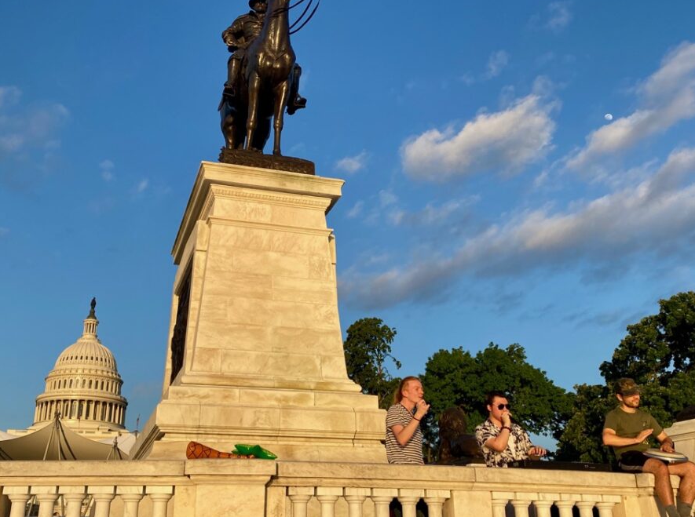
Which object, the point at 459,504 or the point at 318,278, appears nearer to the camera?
the point at 459,504

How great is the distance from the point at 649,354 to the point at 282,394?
36953 millimetres

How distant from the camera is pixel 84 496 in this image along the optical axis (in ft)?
20.5

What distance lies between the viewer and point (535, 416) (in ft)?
185

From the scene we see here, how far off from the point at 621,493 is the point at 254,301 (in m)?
6.28

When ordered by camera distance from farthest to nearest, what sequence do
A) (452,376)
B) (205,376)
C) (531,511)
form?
(452,376)
(205,376)
(531,511)

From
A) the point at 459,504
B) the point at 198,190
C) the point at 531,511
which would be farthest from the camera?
the point at 198,190

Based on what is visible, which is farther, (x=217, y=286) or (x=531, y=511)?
(x=217, y=286)

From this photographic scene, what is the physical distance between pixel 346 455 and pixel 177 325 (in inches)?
201

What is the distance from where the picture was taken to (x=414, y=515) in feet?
21.5

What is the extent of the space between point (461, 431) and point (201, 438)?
384cm

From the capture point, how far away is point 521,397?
183 ft

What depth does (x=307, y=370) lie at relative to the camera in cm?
1126

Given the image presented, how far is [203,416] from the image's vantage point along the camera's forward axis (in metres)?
9.88

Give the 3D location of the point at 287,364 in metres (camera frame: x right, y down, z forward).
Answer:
(-0.93, 1.62, 11.23)

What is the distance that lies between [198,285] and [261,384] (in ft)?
7.00

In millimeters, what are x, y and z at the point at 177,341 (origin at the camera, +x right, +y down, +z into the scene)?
(-3140, 1532, 13445)

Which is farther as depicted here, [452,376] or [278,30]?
[452,376]

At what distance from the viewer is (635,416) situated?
797cm

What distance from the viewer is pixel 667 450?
762 cm

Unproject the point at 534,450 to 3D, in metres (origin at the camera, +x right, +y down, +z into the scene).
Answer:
(2.26, 2.34, 9.08)

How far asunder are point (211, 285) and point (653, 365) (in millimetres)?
36894

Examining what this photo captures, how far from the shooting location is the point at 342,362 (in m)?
11.6
